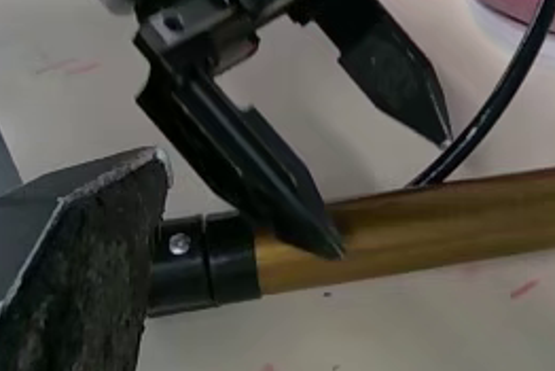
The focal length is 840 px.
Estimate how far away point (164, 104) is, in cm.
26.3
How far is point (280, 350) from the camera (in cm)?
27.6
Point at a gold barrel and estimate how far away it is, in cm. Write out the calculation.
Position in the image: (509, 215)
Opposite edges: (432, 187), (444, 265)
Apparent size = sqrt((444 - 432)**2 + (265 - 187)**2) = 79 px
Physical size ~ 2.7 cm
Distance = focal length * physical size / apparent size = 840 * 2.7 / 79 = 28.7 cm
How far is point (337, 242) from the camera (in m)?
0.272
